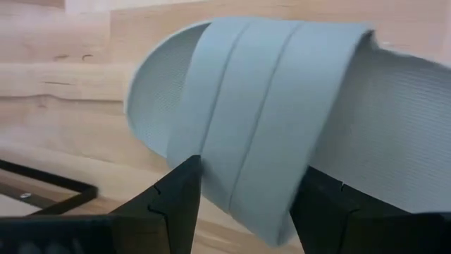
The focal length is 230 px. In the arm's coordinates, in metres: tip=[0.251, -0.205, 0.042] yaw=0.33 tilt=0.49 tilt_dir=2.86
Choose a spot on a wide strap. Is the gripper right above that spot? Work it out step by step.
Wide strap: pixel (246, 106)
Spot straight below the gripper: (246, 164)
Error right in the picture ≈ 0.004 m
Error up in the picture ≈ 0.028 m
Picture right, in the arm's axes = (cos(yaw), sin(yaw)) = (cos(0.33), sin(0.33)) = (0.946, 0.324)
Picture up, in the arm's axes = (-sin(yaw), cos(yaw)) = (-0.324, 0.946)
Move = error right * picture right + error up * picture up = 0.004 * (0.946, 0.324) + 0.028 * (-0.324, 0.946) = (-0.005, 0.028) m
Target = tip + move = (0.251, -0.205) + (-0.005, 0.028) = (0.246, -0.177) m
Distance to move = sqrt((-0.005)^2 + 0.028^2) = 0.028 m
Lined up (within 0.02 m)? 0.028 >= 0.02, so no
